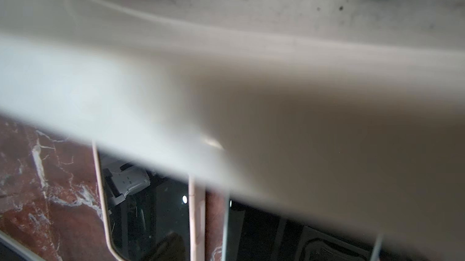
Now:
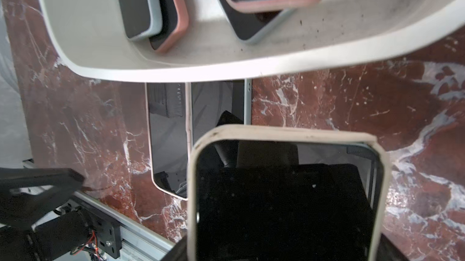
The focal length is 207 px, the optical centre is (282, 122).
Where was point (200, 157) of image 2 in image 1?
moved
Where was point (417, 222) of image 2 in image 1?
out of view
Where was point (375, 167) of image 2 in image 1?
moved
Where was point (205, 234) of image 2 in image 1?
moved
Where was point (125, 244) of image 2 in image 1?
out of view
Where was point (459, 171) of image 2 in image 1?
out of view
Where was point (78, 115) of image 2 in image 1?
out of view
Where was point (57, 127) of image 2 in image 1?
out of view
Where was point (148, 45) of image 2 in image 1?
out of view
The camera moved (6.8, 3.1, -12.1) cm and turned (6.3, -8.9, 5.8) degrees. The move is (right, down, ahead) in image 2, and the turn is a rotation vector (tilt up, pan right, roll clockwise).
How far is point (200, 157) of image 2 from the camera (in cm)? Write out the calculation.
Match in image 1: it moved, so can't triangulate
Depth ≈ 7.1 cm
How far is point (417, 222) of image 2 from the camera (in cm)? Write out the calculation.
Match in image 1: out of view, so can't triangulate
Depth ≈ 16.2 cm
